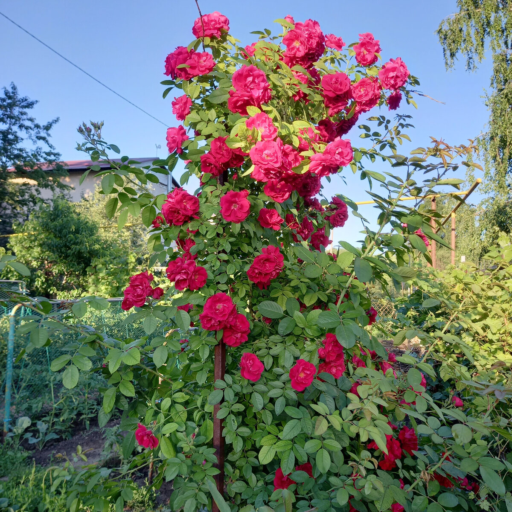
How far into the scene is the metal support pole near 9,368, counting from the camera?
Around 414 centimetres
Can you tell if point 42,355 is closer to the camera than point 127,210? (Y/N)
N
What's the z-distance of point 260,323 from the camera?
Around 242 centimetres
Based on this photo, what's the distance between point 42,355 and the metal support pole near 9,368?
Around 81 centimetres
Distance from point 127,210 to point 139,204?
Around 6 centimetres
Less than 500 centimetres between the lens and point 139,204? (Y/N)
Y
